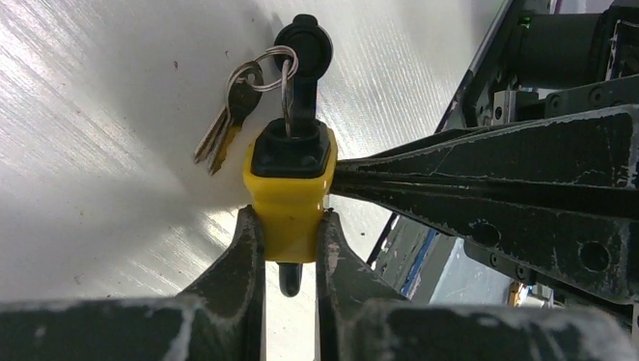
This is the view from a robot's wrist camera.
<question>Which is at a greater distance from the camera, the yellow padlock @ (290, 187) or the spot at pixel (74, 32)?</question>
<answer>yellow padlock @ (290, 187)</answer>
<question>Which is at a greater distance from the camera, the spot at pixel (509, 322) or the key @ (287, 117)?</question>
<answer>key @ (287, 117)</answer>
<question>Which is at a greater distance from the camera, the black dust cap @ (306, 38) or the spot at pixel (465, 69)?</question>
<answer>spot at pixel (465, 69)</answer>
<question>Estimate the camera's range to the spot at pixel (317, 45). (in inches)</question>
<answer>5.9</answer>
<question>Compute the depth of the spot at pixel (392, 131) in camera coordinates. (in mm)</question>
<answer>246</answer>
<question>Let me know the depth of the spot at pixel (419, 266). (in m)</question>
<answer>0.318</answer>
